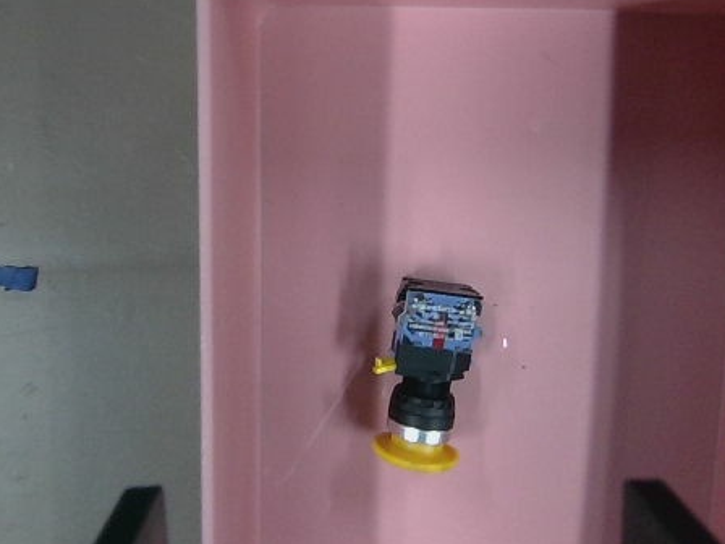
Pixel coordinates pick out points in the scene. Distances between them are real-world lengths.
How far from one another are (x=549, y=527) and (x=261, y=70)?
25.2cm

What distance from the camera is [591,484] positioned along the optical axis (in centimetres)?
36.7

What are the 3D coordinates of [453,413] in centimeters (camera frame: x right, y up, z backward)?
(3.8, -6.0, -32.3)

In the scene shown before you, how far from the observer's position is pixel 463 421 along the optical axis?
1.168 feet

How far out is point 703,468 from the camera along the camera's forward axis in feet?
1.211

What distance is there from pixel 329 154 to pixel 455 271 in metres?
0.077

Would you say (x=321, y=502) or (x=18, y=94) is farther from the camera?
(x=321, y=502)

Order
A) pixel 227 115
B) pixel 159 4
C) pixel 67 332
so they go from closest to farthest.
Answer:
pixel 227 115, pixel 159 4, pixel 67 332

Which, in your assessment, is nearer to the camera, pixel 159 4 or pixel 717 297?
pixel 159 4

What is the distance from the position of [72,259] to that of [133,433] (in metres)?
0.086

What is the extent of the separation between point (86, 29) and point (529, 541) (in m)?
0.311

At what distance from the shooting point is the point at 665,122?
334mm

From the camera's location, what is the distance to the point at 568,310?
13.76 inches

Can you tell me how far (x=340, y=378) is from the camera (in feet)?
1.132

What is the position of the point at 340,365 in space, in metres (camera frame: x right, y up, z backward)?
(-0.010, -0.042, -0.344)

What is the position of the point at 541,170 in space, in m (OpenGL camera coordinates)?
(0.079, 0.045, -0.336)

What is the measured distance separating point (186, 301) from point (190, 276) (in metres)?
0.012

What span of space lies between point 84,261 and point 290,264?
0.093 m

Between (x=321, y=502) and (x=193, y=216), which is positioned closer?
(x=193, y=216)

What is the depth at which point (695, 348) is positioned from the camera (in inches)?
14.04

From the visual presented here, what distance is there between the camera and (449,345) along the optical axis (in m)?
0.310

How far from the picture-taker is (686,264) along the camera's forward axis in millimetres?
348

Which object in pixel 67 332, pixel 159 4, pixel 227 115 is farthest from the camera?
pixel 67 332
